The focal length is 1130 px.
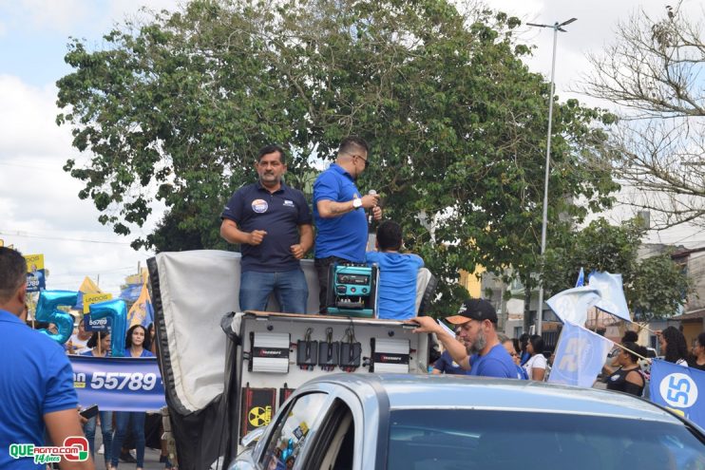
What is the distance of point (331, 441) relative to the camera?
4391mm

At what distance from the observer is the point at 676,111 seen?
20766 mm

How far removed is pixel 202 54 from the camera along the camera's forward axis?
31.5 m

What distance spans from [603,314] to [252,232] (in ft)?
79.2

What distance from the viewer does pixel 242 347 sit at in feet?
24.0

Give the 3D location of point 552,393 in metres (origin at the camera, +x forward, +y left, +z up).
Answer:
(4.58, -0.81, -0.64)

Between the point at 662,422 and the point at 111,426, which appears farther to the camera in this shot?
the point at 111,426

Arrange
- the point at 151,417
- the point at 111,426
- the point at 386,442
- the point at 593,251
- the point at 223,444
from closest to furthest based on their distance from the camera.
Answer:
the point at 386,442 → the point at 223,444 → the point at 111,426 → the point at 151,417 → the point at 593,251

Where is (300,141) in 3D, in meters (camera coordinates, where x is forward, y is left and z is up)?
(31.45, 1.44, 2.61)

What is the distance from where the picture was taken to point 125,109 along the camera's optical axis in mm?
30969

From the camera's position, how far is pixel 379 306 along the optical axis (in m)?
8.26

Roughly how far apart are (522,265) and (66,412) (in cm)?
2911

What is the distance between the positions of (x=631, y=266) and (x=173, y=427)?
66.2 feet

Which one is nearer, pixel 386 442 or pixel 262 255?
pixel 386 442

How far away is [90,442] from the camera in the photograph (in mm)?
12773

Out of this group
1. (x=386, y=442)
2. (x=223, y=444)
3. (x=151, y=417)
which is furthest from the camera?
(x=151, y=417)

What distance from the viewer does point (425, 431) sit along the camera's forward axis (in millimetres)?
4148

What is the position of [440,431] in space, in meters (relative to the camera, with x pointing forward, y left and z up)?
(4.16, -0.32, -0.72)

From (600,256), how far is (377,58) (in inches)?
330

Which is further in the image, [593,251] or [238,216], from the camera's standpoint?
[593,251]

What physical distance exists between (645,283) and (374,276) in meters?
19.5

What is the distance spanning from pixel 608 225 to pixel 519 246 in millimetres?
5856

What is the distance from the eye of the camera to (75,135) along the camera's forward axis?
31859 millimetres
